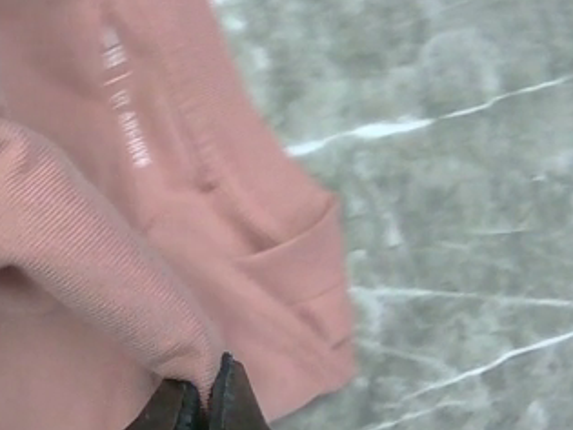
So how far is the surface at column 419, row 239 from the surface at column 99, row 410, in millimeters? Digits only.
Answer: 139
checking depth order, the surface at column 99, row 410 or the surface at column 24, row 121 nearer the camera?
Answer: surface at column 99, row 410
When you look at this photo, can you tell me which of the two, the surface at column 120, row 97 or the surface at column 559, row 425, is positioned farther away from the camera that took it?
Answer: surface at column 559, row 425
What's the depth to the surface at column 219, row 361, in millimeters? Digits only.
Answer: 137
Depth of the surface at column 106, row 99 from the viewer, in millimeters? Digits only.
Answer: 228
